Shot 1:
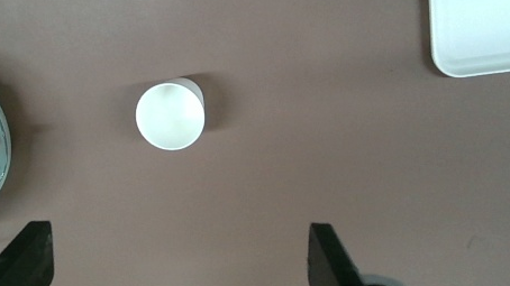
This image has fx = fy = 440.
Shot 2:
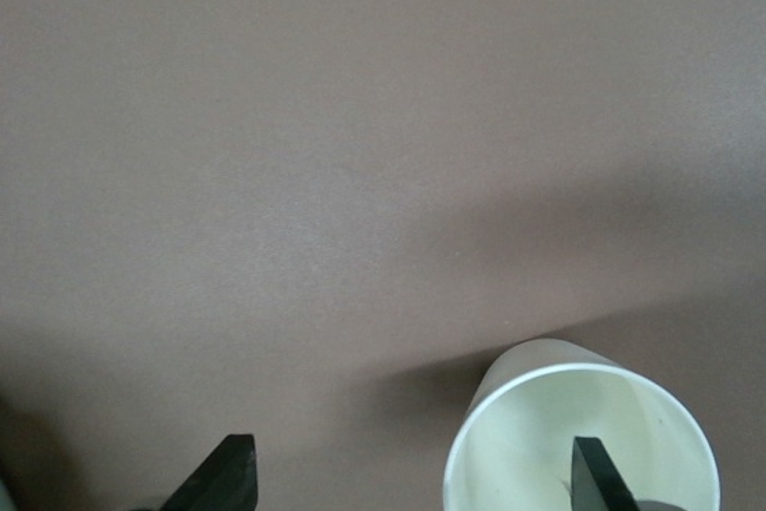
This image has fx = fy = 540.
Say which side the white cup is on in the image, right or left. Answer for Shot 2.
right
